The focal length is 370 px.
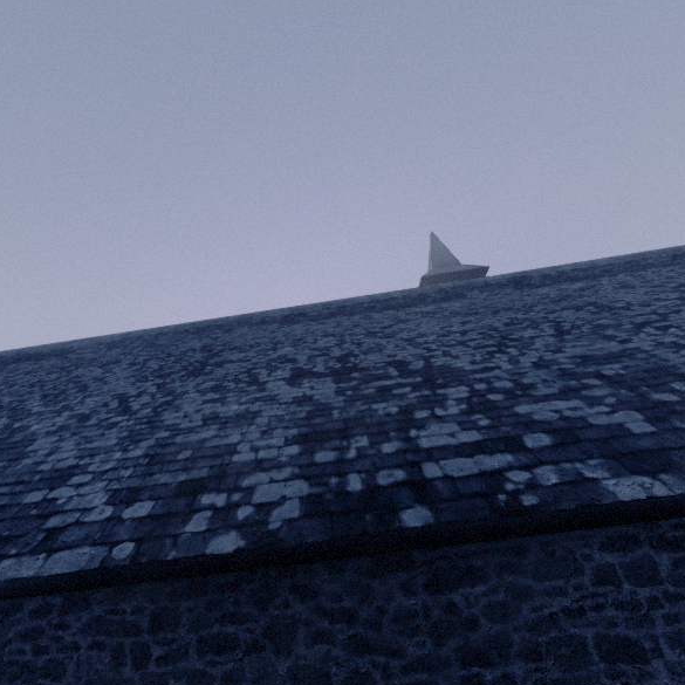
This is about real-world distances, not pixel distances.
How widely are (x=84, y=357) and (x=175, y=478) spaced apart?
311 inches

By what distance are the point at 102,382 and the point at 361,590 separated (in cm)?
775

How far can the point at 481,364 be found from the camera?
695 centimetres

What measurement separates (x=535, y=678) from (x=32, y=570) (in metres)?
5.12

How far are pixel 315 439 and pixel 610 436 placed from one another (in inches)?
147

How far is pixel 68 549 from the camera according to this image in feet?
13.7

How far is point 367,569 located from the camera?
3.87m

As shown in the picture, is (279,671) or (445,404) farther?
(445,404)

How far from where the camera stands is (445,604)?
12.2ft

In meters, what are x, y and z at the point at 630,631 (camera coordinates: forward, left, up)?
(3.55, -2.62, -2.64)

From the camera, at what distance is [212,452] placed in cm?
549

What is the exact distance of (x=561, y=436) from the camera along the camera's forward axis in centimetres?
479

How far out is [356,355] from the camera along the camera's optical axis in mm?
8184

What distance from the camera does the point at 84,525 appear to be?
4513 mm

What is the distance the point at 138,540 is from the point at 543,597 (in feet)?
13.9

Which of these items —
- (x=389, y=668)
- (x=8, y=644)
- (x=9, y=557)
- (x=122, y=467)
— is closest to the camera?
(x=389, y=668)

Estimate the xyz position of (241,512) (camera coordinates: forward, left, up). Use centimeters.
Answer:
(436, 117, -198)

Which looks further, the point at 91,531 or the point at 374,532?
the point at 91,531

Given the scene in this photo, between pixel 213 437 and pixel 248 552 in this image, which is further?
pixel 213 437

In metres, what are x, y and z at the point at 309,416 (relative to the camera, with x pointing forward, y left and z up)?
(6.01, 0.53, -1.19)

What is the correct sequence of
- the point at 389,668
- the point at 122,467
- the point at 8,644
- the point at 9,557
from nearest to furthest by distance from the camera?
the point at 389,668 → the point at 8,644 → the point at 9,557 → the point at 122,467

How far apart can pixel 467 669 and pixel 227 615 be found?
7.67 ft

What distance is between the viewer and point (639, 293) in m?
9.31
